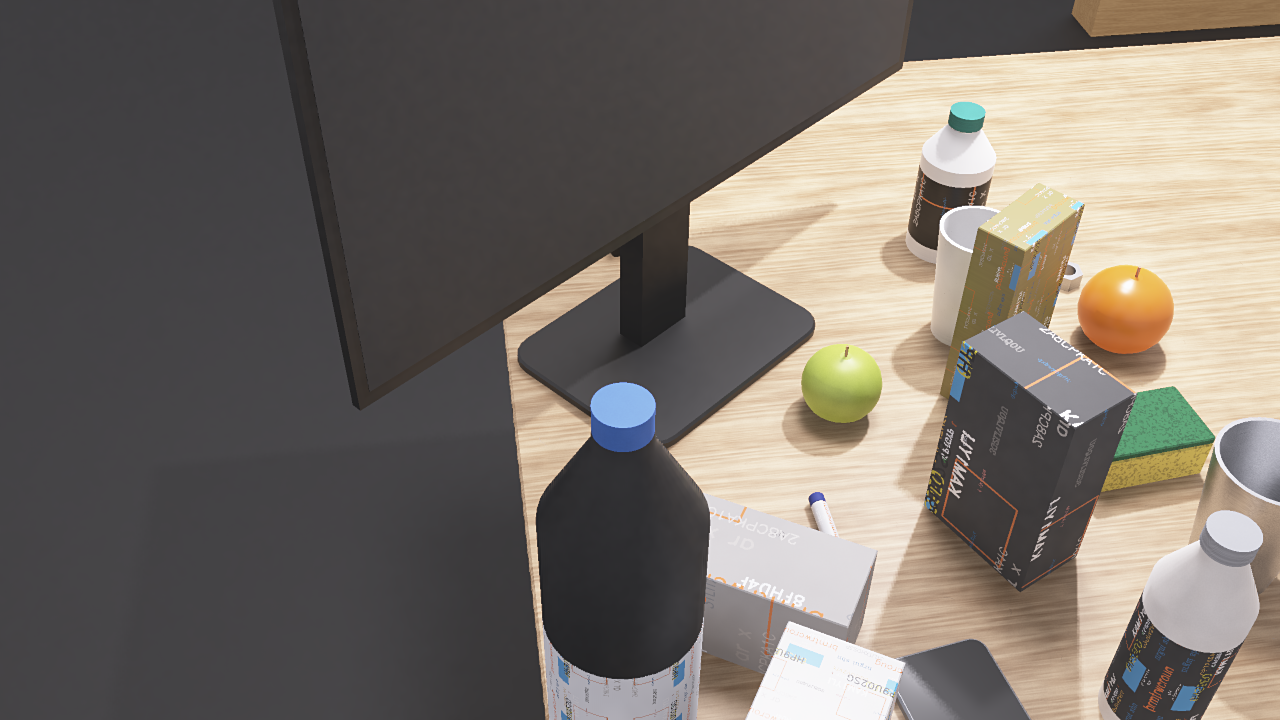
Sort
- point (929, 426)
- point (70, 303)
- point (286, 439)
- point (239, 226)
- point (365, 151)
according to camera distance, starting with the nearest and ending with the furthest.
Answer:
point (365, 151) < point (929, 426) < point (286, 439) < point (70, 303) < point (239, 226)

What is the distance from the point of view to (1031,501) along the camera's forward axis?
85.2cm

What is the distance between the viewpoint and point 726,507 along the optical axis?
33.53 inches

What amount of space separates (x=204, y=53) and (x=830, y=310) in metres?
2.199

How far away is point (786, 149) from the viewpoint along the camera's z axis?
1.315m

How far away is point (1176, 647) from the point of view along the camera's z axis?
744 millimetres

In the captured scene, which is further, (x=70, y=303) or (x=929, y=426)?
(x=70, y=303)

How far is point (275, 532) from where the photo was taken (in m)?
1.862

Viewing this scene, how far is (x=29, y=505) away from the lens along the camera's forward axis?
189.6cm

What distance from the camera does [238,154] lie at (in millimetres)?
2587

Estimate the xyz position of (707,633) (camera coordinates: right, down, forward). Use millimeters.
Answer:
(45, 180, 846)

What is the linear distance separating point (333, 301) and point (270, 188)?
183.2 centimetres

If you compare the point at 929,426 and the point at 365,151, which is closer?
the point at 365,151

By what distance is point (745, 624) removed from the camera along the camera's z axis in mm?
822

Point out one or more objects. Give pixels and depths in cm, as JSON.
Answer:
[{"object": "box", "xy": [1025, 447], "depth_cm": 83.6}]

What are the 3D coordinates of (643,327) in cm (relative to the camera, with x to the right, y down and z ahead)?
(0.3, -2.7, 106.0)

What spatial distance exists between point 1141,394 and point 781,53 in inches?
15.14

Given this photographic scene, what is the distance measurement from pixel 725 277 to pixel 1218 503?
45.5cm
